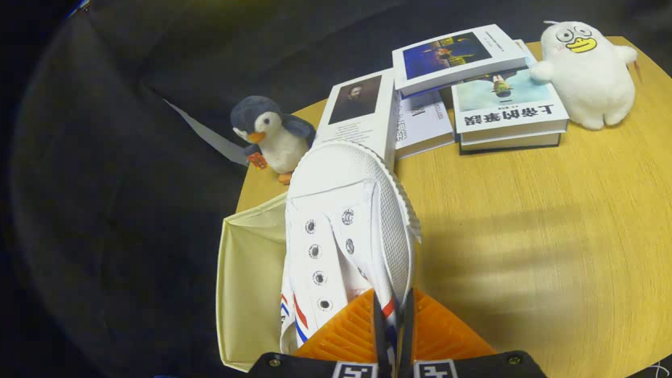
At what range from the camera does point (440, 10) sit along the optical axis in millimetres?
485

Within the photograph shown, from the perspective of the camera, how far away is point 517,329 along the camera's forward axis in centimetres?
23.0

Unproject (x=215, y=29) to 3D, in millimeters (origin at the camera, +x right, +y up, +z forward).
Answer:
(-411, 545, 601)

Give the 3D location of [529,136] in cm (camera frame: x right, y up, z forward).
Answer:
(27.7, 9.2, 30.3)

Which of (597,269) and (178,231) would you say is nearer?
(597,269)

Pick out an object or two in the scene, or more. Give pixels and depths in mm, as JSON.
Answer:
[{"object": "cream storage box", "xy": [249, 292], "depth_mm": 378}, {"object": "penguin plush", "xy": [271, 135], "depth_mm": 522}, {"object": "wooden table", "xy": [580, 252], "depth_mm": 218}, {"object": "white canvas shoe", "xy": [342, 228], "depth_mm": 143}, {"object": "white duck plush", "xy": [591, 74], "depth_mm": 196}]

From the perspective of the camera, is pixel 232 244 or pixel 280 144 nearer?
pixel 232 244

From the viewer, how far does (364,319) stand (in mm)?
105

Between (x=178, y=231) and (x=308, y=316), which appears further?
(x=178, y=231)

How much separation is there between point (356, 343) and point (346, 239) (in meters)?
0.065

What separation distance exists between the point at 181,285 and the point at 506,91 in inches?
44.93

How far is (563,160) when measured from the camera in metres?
0.282

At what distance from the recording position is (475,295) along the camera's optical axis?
29.0 centimetres

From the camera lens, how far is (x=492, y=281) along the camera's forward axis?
285mm

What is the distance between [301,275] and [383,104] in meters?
0.420

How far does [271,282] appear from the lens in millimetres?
422

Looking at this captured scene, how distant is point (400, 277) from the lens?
0.123 m

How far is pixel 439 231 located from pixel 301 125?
1.186 ft
